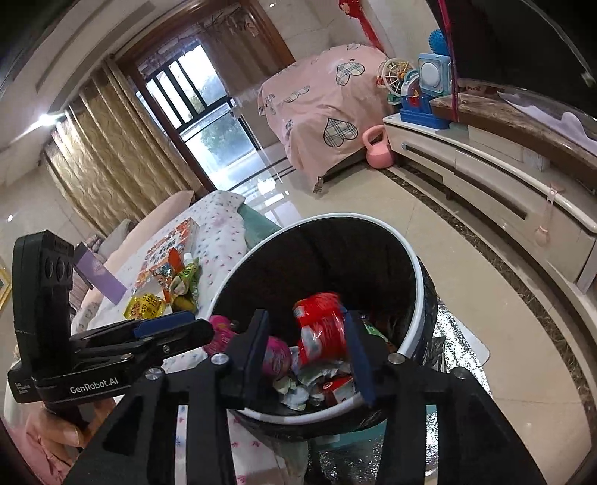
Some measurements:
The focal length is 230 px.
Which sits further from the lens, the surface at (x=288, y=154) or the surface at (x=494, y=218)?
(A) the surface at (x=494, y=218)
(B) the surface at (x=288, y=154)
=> (B)
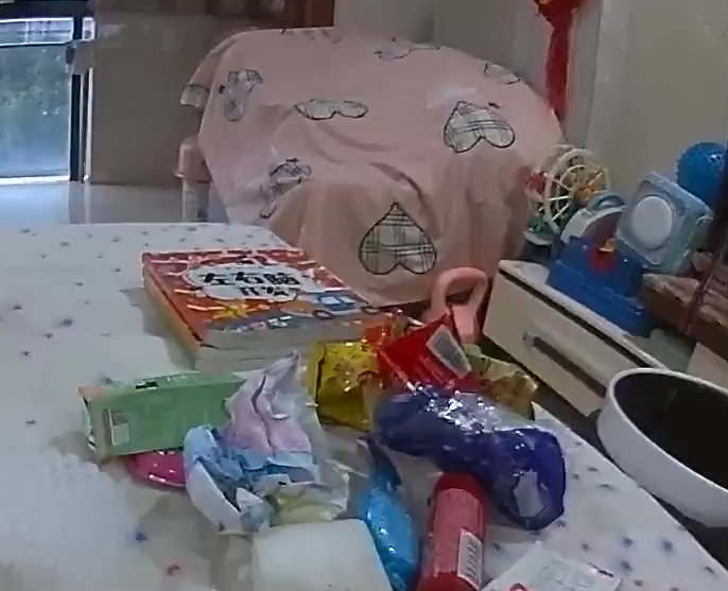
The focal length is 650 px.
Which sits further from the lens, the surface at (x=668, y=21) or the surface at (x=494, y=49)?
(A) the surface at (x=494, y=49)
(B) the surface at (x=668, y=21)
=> (A)
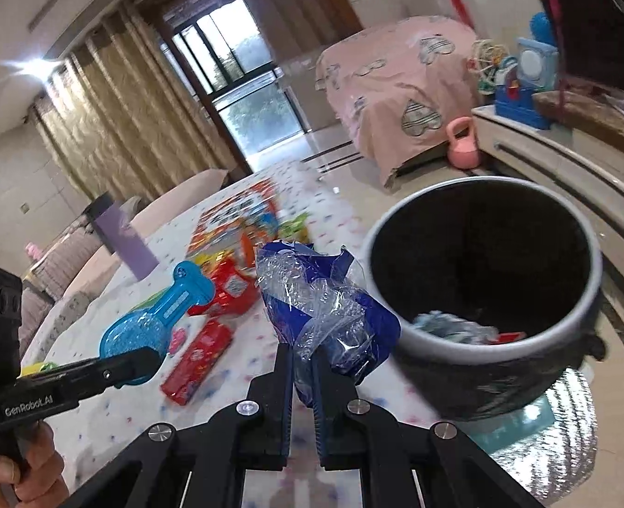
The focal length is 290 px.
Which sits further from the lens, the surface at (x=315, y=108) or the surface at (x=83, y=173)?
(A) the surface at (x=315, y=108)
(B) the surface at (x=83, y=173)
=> (A)
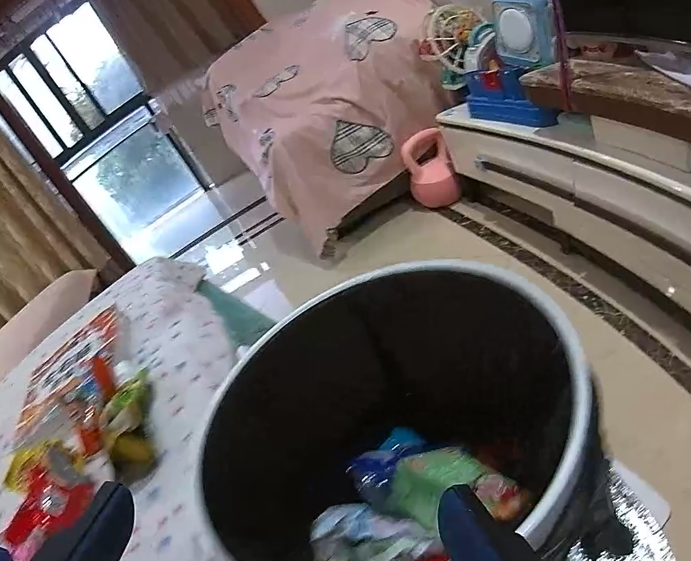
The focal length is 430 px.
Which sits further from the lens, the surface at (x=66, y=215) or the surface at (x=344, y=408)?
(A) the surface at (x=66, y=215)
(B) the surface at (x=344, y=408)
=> (A)
